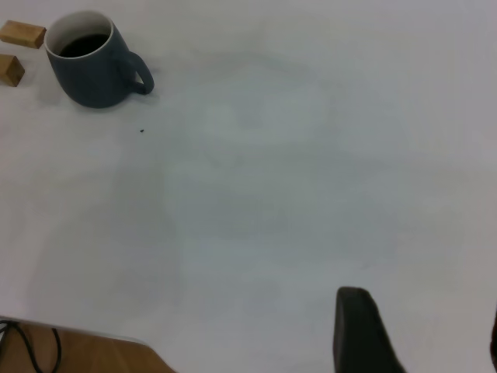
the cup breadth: 0.098 m
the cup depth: 0.550 m
